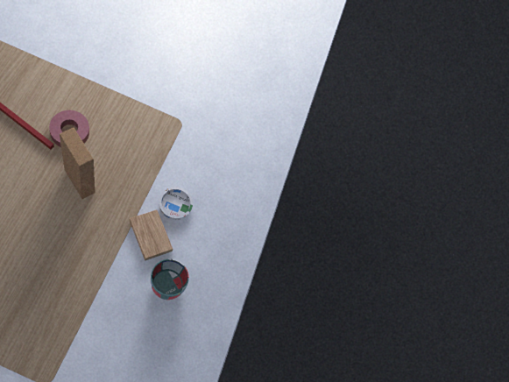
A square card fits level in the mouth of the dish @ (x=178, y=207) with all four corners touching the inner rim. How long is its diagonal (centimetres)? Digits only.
5.2
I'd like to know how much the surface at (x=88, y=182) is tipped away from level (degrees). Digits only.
90
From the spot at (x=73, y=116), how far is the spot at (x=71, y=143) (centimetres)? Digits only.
16.4
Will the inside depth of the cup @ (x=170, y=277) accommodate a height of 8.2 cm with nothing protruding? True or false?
False
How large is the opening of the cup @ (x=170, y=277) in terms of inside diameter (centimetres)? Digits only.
6.0
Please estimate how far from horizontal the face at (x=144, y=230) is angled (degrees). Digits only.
0
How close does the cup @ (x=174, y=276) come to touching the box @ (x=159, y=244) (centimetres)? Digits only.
2.6
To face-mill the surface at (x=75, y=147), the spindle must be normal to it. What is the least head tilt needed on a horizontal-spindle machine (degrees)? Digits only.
90
